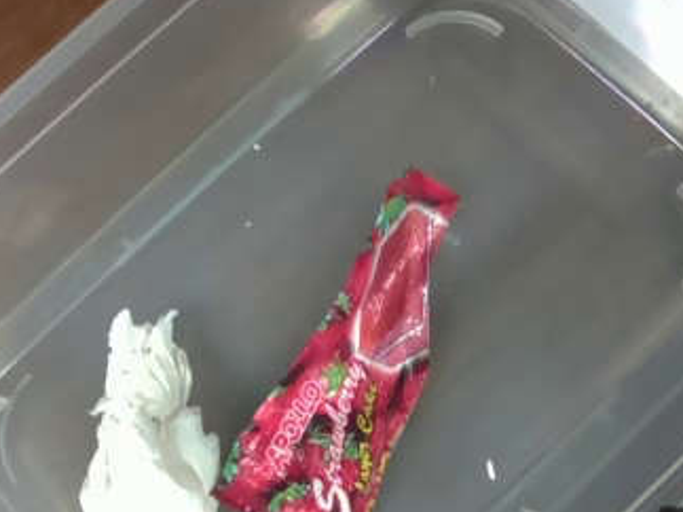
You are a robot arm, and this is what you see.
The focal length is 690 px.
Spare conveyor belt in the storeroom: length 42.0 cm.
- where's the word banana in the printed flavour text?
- It isn't there; the printed flavour is strawberry.
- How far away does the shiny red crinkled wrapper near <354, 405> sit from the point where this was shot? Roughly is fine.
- 24 cm.
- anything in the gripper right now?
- Nothing visible in its grasp
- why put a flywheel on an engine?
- It stores rotational energy and smooths out the speed between power strokes.
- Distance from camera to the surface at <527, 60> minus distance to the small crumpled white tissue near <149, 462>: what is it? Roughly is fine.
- Something like 6 cm.
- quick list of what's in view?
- Red Apollo cake wrapper, crumpled white tissue, clear plastic bin
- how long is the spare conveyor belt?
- The spare conveyor belt is 42.0 cm long.
